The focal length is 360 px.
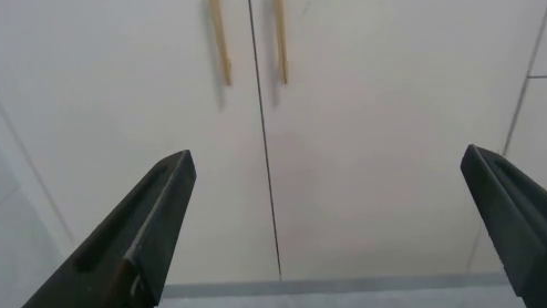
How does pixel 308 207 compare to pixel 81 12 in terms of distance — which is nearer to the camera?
pixel 81 12

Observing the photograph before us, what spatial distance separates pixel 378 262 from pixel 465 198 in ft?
0.743

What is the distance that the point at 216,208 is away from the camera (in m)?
0.677

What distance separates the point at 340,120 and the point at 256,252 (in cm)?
33.9

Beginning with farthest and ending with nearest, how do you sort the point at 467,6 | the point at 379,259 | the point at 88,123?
the point at 379,259 > the point at 88,123 > the point at 467,6

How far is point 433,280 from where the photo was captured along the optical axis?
2.796 feet

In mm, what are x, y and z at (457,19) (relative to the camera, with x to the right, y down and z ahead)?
(250, -182, 478)

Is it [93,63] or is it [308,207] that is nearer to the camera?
[93,63]

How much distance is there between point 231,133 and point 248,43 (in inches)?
5.73

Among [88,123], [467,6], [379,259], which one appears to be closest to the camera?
[467,6]

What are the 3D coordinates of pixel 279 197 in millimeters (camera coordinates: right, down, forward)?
(13, 81, 659)

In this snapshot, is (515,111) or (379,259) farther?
(379,259)

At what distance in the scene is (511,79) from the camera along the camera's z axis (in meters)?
0.519

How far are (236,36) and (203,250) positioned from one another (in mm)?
441

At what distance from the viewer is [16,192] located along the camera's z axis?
653mm

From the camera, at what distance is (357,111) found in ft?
1.832

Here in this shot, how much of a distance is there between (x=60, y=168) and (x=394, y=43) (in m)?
0.575

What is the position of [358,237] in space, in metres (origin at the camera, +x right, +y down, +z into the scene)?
(0.172, 0.169, 0.709)

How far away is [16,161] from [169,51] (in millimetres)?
342

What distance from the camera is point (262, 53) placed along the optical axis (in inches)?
20.32

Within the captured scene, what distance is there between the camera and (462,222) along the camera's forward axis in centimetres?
67.5

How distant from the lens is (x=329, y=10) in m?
0.480

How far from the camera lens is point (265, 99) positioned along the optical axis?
1.819ft
